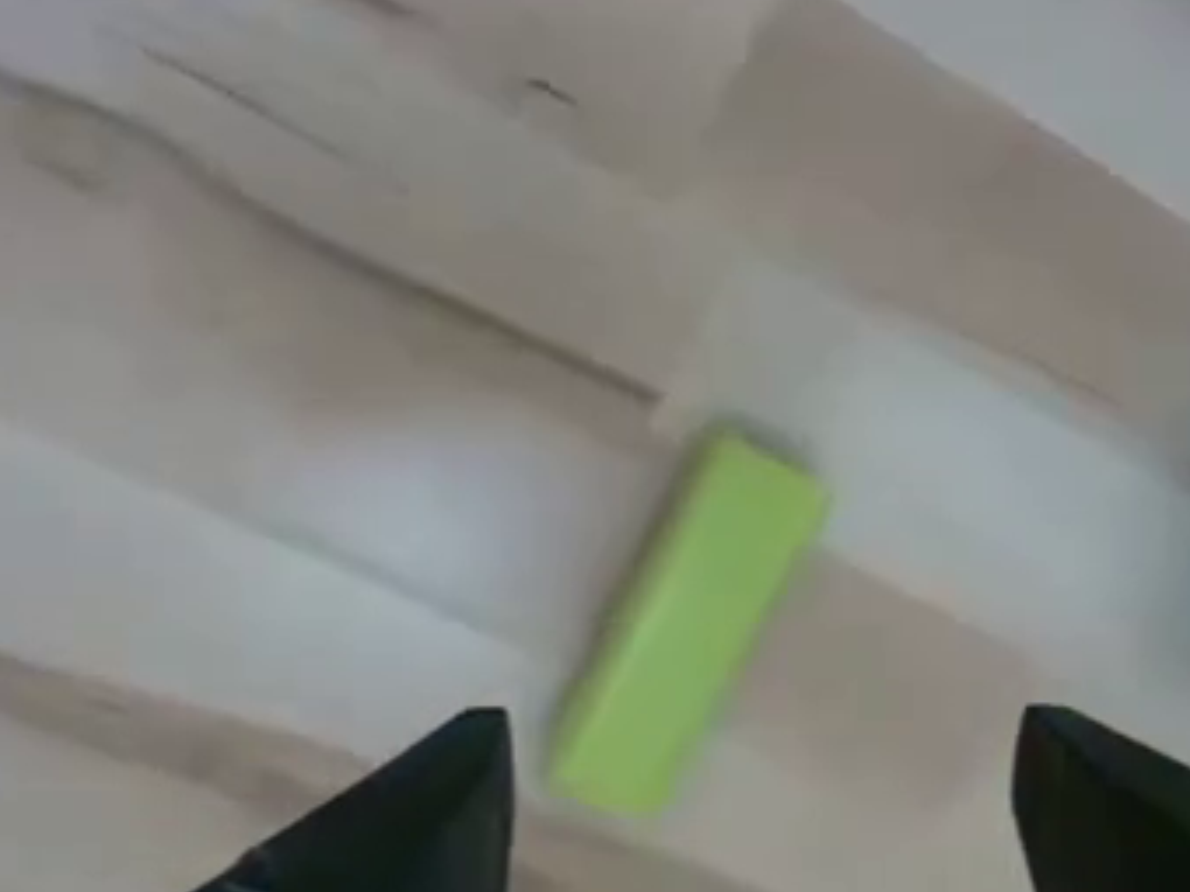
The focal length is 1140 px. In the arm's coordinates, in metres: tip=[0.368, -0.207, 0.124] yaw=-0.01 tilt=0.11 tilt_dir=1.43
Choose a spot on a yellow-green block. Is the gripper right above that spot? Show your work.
Yellow-green block: pixel (740, 529)
Going straight down, the gripper lands at: (730, 519)
Offset right in the picture ~ 0.002 m
Offset up in the picture ~ -0.003 m
Picture right, in the arm's axes = (cos(yaw), sin(yaw)) = (cos(-0.01), sin(-0.01)) = (1.000, -0.010)
Picture up, in the arm's axes = (-sin(yaw), cos(yaw)) = (0.010, 1.000)
Move = offset right * picture right + offset up * picture up = 0.002 * (1.000, -0.010) + (-0.003) * (0.010, 1.000) = (0.002, -0.003) m
Goal = tip + move = (0.368, -0.207) + (0.002, -0.003) = (0.370, -0.210) m
Length of the move = sqrt(0.002**2 + (-0.003)**2) = 0.004 m
Lined up (within 0.02 m)? 0.004 < 0.02, so yes
